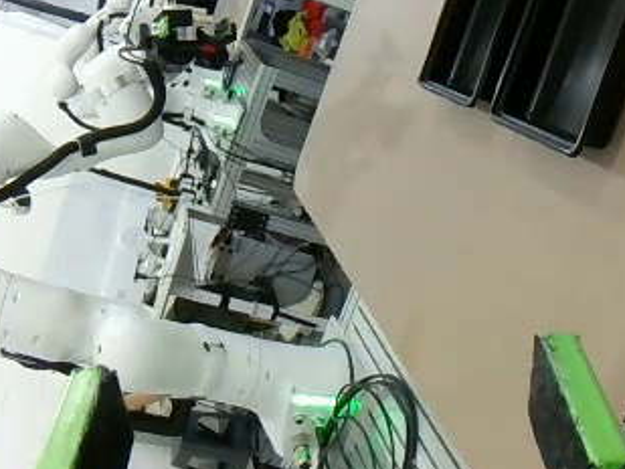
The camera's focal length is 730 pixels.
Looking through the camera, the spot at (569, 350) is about 128 millimeters away.
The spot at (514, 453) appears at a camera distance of 480 millimeters.
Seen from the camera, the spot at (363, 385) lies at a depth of 1029 millimeters.
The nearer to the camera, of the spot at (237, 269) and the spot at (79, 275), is the spot at (79, 275).
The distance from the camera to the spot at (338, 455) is 1087 millimeters.
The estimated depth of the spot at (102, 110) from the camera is 1129 millimeters.
